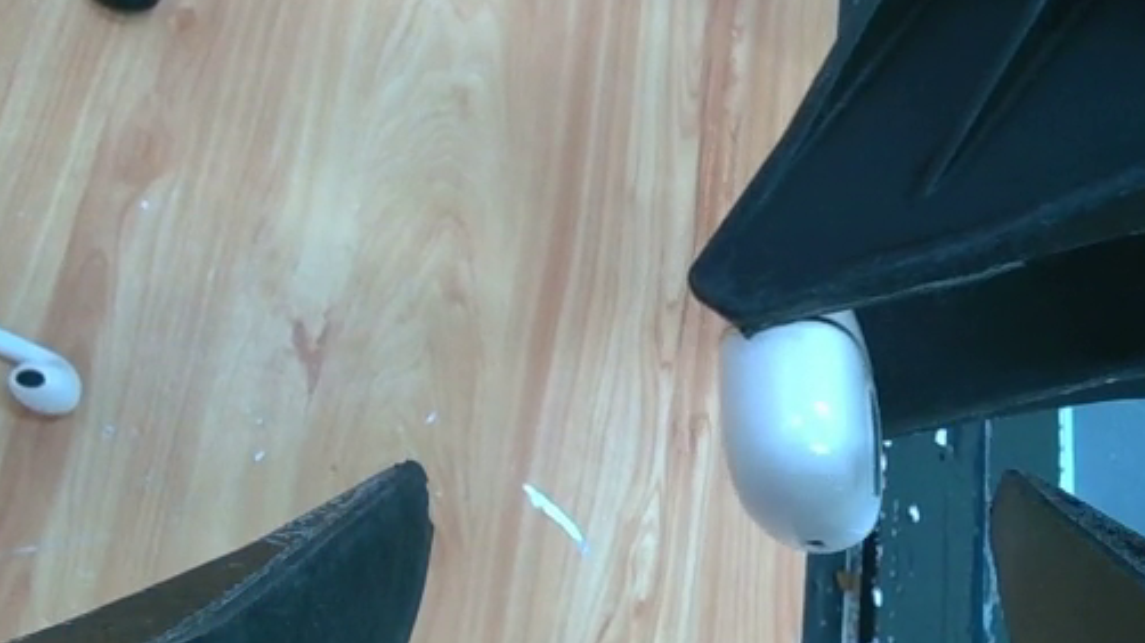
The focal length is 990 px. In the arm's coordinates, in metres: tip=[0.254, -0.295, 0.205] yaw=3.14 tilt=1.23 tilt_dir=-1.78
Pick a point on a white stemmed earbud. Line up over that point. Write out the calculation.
White stemmed earbud: at (44, 386)
Going straight down, the gripper lands at: (393, 575)
Offset right in the image ≈ -0.100 m
Offset up in the image ≈ 0.044 m
Image right, in the arm's axes = (cos(yaw), sin(yaw)) = (cos(3.14), sin(3.14)) = (-1.000, 0.002)
Image up, in the arm's axes = (-sin(yaw), cos(yaw)) = (-0.002, -1.000)
Move = offset right × image right + offset up × image up = -0.100 × (-1.000, 0.002) + 0.044 × (-0.002, -1.000) = (0.100, -0.044) m
Goal = tip + move = (0.254, -0.295) + (0.100, -0.044) = (0.354, -0.339) m
Length of the move = √(0.100² + (-0.044)²) = 0.109 m
Lined up before moving (within 0.02 m)? 0.109 ≥ 0.02, so no
